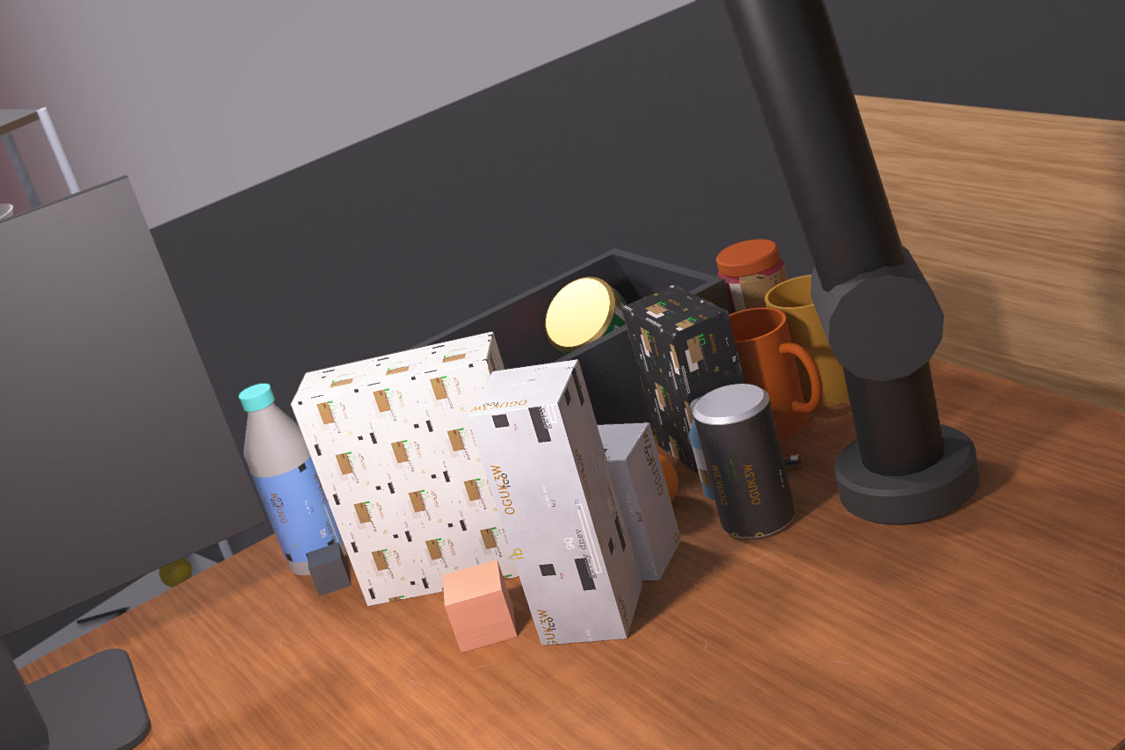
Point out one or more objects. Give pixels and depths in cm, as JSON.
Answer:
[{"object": "cube", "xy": [479, 606], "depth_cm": 123.4}, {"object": "box", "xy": [680, 360], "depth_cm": 134.7}]

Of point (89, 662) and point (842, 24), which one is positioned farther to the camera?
point (842, 24)

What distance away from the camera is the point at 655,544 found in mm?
1265

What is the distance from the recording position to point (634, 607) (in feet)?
4.057

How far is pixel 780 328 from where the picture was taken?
1.399m

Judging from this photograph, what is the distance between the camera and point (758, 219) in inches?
163.19

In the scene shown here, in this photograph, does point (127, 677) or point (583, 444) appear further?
point (127, 677)

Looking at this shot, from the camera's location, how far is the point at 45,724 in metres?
1.292

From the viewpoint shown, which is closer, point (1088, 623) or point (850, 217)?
point (1088, 623)

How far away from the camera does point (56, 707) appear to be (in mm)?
1321

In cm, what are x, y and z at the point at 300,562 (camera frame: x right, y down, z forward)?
(-25.2, 18.0, 143.3)

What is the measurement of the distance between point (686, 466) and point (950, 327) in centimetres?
48.7

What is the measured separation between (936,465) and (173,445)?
0.646m

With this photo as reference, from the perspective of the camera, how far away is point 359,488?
1.303m

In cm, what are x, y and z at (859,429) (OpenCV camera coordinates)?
(25.1, 4.6, 126.1)

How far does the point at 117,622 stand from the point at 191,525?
220 millimetres

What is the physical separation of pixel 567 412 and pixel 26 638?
229.1cm

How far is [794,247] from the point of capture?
3.895 meters
